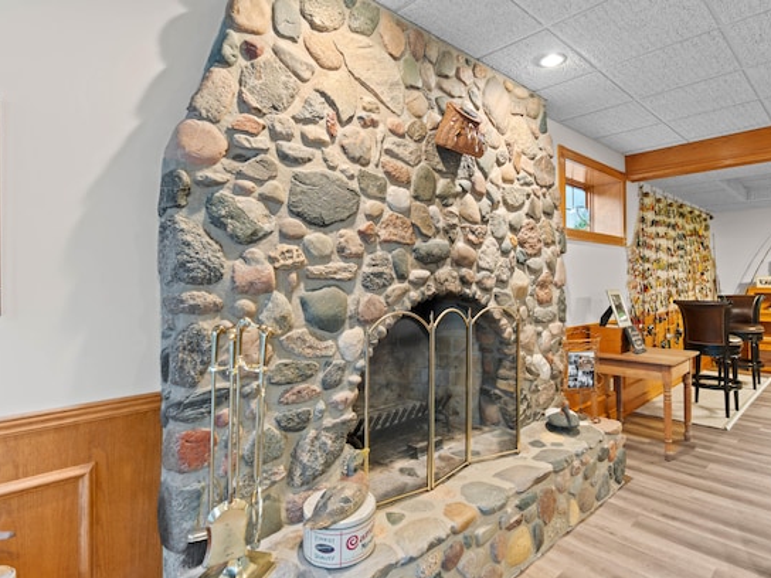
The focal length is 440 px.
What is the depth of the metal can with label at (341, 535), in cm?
137.9
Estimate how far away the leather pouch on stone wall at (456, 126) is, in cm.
207.4
